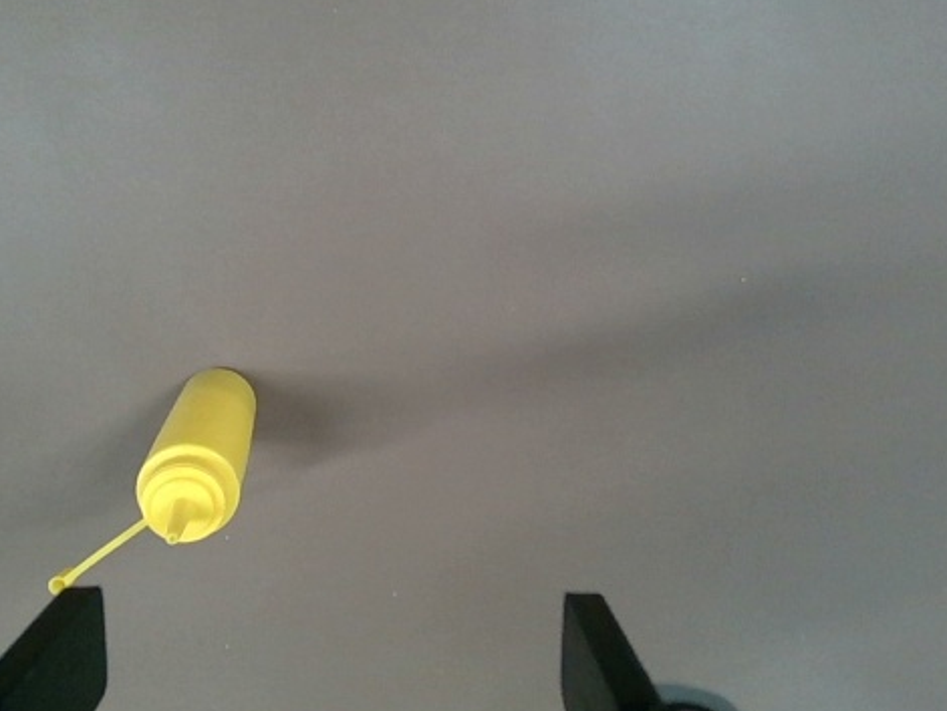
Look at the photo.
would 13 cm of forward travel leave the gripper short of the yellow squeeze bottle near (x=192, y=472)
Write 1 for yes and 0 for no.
1

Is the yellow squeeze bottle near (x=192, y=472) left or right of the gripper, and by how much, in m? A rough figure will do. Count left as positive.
+0.08

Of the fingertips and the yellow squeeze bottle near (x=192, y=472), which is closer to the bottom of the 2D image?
the fingertips

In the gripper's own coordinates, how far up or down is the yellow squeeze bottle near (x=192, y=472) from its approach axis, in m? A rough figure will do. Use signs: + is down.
+0.03

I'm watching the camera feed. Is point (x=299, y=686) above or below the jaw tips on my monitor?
below

